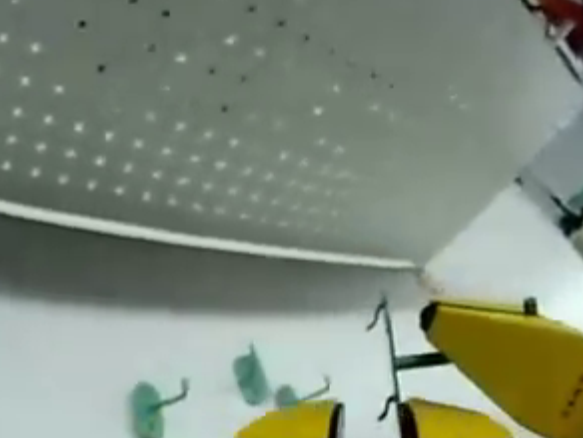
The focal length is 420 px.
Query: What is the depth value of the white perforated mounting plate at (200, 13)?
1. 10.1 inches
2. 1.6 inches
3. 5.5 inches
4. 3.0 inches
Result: 1
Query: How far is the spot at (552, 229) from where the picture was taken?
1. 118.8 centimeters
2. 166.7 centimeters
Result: 2
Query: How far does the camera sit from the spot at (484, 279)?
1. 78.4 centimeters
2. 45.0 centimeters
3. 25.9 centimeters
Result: 1
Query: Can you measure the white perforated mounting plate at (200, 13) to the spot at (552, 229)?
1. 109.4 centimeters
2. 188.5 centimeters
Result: 2
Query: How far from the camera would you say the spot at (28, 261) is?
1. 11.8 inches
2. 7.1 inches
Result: 1
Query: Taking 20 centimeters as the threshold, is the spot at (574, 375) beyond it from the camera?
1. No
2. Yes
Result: 1
